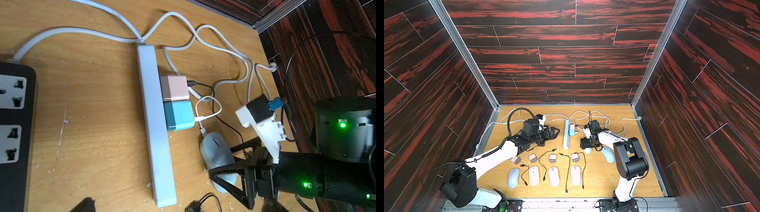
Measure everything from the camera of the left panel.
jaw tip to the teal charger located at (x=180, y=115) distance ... 0.164 metres
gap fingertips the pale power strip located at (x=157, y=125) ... 0.149 metres
